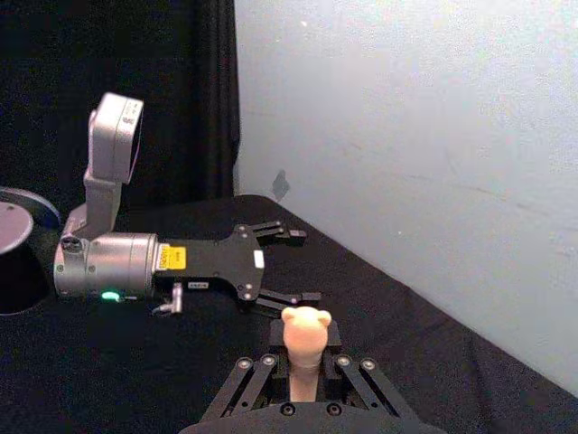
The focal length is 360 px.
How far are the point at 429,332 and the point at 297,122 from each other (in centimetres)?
45.1

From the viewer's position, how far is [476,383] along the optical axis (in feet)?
1.245

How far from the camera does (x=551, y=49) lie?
347 millimetres

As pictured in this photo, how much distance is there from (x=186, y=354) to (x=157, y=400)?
6.2 centimetres

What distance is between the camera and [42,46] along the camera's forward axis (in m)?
0.696

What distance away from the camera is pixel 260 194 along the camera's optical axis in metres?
0.881

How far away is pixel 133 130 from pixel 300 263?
1.368 feet

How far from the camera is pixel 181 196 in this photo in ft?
3.093

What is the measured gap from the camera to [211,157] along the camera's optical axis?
905 mm

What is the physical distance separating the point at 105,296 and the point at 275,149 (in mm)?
552

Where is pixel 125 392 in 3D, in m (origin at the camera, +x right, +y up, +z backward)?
(-0.156, -0.170, -0.340)

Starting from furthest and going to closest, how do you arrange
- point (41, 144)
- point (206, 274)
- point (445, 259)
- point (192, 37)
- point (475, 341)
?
1. point (192, 37)
2. point (41, 144)
3. point (445, 259)
4. point (475, 341)
5. point (206, 274)

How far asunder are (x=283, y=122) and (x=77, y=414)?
60.1cm

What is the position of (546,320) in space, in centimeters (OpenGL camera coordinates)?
(29.0, -11.5, -39.3)

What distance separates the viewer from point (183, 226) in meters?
0.685

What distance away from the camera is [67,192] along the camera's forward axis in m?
0.801

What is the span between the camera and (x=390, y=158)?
20.97 inches

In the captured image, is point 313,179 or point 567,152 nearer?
point 567,152

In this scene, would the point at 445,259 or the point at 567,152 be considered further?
the point at 445,259

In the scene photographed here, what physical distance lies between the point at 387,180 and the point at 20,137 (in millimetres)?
736

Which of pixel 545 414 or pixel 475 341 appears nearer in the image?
pixel 545 414

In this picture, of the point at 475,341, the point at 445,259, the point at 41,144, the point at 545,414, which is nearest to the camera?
the point at 545,414

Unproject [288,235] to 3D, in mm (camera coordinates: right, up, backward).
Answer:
(2, -19, -375)
